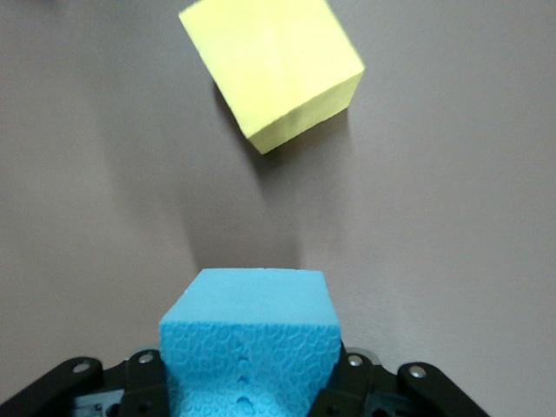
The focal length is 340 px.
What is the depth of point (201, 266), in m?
0.216
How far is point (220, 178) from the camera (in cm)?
21.2
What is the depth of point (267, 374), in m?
0.106
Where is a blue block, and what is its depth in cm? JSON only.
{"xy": [249, 335], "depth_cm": 10.5}
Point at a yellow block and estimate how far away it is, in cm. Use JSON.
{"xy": [271, 65], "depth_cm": 14.6}
